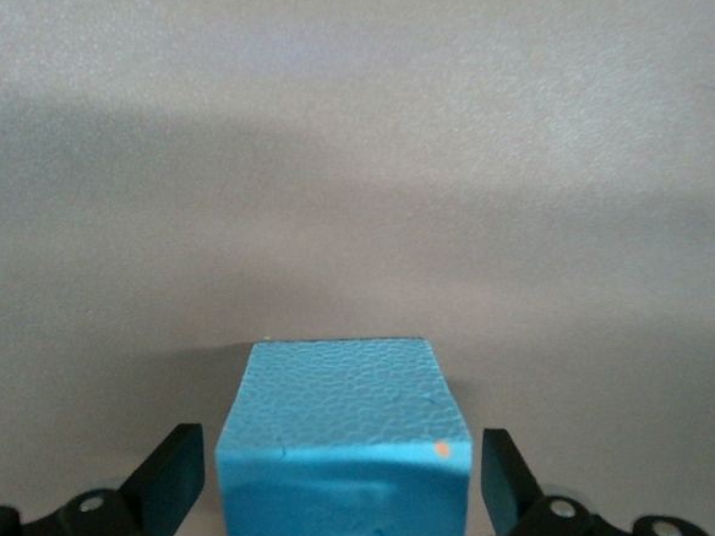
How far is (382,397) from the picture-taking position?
0.125 metres

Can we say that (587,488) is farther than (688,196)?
Yes

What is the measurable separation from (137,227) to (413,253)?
87mm

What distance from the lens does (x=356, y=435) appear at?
10.9cm

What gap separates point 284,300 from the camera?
0.157 metres

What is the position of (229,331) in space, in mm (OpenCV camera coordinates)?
(-42, 21, 158)

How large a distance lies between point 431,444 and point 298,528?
0.119 feet

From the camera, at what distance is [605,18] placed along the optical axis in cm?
14.0

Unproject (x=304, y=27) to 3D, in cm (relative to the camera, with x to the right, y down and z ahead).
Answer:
(-1.5, -6.9, 13.7)

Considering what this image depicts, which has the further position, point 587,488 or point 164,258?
point 587,488

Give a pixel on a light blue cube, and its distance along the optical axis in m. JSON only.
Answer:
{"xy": [343, 464], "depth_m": 0.105}

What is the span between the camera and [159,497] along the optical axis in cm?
12.1

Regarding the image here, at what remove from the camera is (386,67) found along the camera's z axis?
14.0 cm

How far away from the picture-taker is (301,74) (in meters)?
0.140

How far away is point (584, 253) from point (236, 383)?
0.126 meters

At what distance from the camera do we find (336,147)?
0.477 ft
